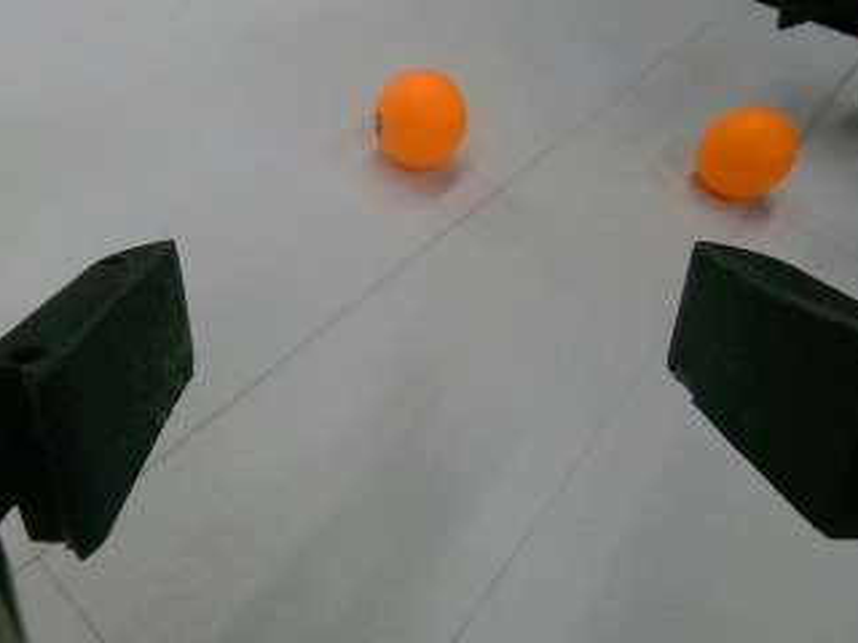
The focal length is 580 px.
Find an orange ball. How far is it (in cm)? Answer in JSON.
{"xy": [419, 111], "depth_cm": 23.4}
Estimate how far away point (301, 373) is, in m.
0.19
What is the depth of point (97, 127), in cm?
25.2
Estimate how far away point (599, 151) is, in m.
0.29
